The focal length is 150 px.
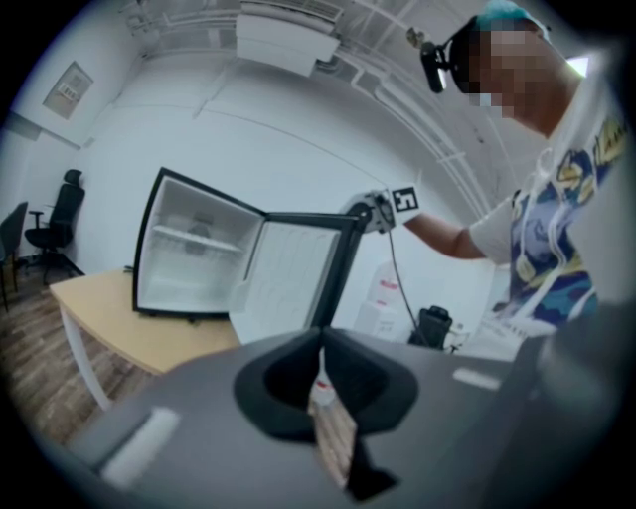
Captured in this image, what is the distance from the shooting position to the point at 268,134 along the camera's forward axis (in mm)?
1107

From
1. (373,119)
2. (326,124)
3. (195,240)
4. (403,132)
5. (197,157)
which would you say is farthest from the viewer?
(403,132)

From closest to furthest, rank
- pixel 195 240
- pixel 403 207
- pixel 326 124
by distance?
pixel 403 207
pixel 195 240
pixel 326 124

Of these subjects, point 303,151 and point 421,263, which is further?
point 421,263

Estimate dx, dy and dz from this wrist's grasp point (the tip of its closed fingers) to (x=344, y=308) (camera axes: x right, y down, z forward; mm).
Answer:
(248, 513, 1381)

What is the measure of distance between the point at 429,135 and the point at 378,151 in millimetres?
627

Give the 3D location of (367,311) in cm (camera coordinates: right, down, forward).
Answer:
(48.8, 59.1, 144.4)

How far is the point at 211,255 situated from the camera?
0.600 meters

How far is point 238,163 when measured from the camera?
106.8 centimetres

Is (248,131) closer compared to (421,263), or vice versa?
(248,131)

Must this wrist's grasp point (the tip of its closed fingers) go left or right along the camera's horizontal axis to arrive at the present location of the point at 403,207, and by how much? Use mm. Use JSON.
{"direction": "right", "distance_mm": 172}

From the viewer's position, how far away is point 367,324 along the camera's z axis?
1383 millimetres

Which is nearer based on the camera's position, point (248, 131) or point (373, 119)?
point (248, 131)

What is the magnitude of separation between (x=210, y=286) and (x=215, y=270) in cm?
7.9

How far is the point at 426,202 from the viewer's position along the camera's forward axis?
1.744 metres

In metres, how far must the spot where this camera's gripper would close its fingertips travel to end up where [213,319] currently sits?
0.633

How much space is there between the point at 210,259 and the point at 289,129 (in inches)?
52.53

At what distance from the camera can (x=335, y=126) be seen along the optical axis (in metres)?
1.274

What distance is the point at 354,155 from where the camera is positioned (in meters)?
1.367

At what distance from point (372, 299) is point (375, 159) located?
153.1 cm

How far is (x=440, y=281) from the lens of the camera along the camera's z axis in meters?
1.977

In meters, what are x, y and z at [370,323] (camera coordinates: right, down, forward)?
(0.494, 0.681, 1.350)

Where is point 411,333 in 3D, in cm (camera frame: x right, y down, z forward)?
(127.1, 109.6, 173.4)

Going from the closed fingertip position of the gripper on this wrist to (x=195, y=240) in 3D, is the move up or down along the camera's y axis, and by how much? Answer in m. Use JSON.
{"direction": "up", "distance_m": 0.104}

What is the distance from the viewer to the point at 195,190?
369 mm

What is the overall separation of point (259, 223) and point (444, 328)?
2461 millimetres

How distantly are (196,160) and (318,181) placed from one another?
111.7 cm
